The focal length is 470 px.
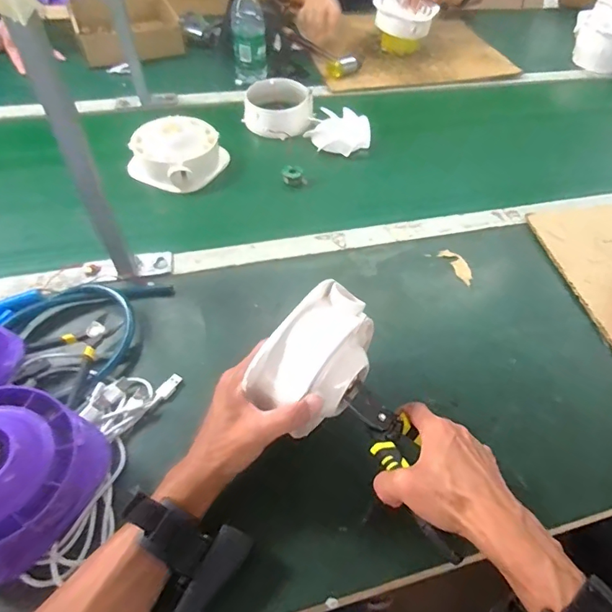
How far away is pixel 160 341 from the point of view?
0.578 meters

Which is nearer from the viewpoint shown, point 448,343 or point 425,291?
point 448,343

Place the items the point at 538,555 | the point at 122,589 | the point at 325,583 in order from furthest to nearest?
the point at 325,583 → the point at 122,589 → the point at 538,555

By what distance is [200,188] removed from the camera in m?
0.774

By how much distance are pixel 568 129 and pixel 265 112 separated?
62.3 cm

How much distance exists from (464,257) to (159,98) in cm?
66.1

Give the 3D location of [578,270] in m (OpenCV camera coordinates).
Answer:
(0.385, -0.051, 0.619)

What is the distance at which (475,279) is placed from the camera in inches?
24.32

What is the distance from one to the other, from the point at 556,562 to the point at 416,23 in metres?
1.047

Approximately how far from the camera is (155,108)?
0.899 m

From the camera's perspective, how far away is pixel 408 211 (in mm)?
752

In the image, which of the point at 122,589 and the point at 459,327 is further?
the point at 459,327

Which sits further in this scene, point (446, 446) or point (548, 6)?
point (548, 6)

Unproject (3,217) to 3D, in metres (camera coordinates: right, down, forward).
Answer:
(-0.432, -0.133, 0.733)

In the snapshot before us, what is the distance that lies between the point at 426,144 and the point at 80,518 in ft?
2.418

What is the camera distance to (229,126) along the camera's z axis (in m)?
0.918

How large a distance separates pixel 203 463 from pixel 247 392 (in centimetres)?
6.5

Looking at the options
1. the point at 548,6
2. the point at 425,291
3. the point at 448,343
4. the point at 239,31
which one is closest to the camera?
the point at 448,343

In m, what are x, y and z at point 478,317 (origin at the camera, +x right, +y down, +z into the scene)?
(0.220, 0.013, 0.573)

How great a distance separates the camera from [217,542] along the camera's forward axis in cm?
39.8

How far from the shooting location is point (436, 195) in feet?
2.509

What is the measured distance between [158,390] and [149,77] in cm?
80.2

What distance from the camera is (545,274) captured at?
0.617 meters
